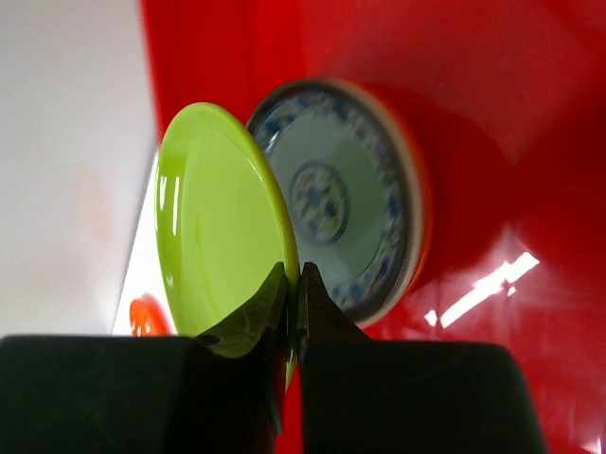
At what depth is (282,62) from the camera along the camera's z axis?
0.891 ft

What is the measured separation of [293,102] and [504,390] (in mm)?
204

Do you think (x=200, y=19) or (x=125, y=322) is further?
(x=125, y=322)

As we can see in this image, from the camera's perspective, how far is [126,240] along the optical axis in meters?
0.61

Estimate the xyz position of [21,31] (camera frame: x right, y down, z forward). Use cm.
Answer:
(-23.7, -15.8, 30.1)

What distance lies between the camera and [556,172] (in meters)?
0.16

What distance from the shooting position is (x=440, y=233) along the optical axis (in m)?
0.20

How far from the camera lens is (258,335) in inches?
3.05

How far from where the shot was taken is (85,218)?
517 millimetres

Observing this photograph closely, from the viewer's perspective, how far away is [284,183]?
0.25 metres

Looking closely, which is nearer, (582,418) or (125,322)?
(582,418)

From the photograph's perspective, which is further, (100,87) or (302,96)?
(100,87)

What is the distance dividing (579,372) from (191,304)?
7.95 inches

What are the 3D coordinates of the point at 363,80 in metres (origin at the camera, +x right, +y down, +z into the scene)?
(0.031, -0.087, 0.223)

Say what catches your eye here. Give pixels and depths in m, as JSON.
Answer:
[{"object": "pale blue-patterned plate", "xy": [327, 203], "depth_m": 0.229}, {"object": "bright red plastic bin", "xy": [492, 85], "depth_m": 0.171}, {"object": "round lime green plate", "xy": [213, 227], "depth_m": 0.203}]

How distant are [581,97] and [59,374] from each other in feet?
0.61

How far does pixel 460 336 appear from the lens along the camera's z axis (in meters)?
0.21

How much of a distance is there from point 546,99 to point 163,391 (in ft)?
0.60
